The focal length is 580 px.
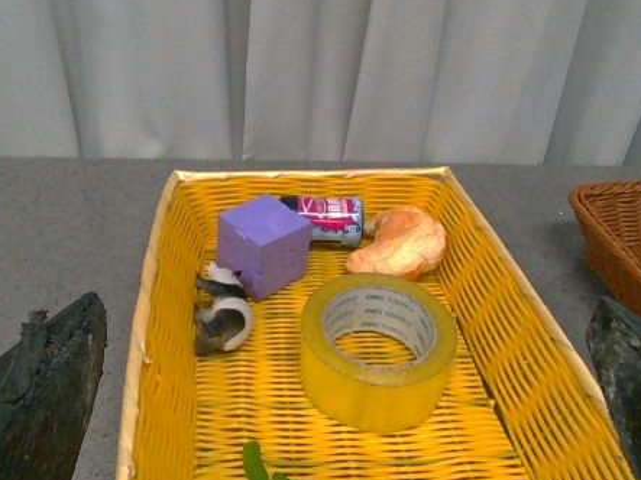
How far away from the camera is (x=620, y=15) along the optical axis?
664mm

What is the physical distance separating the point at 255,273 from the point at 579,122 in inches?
20.00

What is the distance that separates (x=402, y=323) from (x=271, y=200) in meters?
0.156

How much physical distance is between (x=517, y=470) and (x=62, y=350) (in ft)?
1.231

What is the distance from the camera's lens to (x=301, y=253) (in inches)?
19.83

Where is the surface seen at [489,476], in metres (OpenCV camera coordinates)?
(0.108, 0.152, 0.384)

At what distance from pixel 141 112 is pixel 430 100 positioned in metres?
0.343

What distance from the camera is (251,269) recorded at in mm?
474

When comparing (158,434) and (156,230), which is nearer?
(158,434)

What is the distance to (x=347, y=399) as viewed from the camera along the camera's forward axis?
0.388 meters

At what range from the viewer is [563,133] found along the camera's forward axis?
762 mm

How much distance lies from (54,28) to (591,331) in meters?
0.638

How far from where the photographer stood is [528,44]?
65.0 cm

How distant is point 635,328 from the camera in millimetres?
91

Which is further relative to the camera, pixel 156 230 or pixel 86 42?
pixel 86 42

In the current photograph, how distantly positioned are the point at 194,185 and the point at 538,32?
417 mm

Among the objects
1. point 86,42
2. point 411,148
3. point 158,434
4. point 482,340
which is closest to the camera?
point 158,434

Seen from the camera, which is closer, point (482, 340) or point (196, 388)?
point (196, 388)

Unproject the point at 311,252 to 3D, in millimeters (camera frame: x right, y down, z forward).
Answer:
(-9, 11, 552)

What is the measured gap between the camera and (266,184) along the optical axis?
56.3 centimetres

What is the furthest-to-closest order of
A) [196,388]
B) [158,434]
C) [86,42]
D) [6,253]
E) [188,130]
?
1. [188,130]
2. [86,42]
3. [6,253]
4. [196,388]
5. [158,434]

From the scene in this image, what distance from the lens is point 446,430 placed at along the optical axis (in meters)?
0.410

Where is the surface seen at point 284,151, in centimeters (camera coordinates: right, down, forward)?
(-4.5, -11.0, 70.9)
